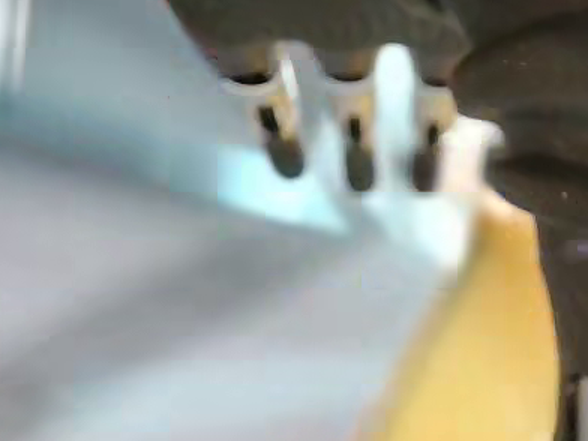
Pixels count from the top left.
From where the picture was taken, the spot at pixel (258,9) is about 9.6cm away.
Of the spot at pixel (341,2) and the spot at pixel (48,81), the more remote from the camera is the spot at pixel (48,81).
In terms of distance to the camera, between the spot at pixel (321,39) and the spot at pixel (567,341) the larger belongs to the spot at pixel (321,39).
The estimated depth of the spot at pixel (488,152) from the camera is 7.0cm.
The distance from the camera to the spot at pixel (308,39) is 10.6cm.
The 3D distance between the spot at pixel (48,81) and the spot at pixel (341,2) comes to 24.4cm.
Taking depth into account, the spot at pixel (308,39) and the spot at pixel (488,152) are 5.3cm apart.
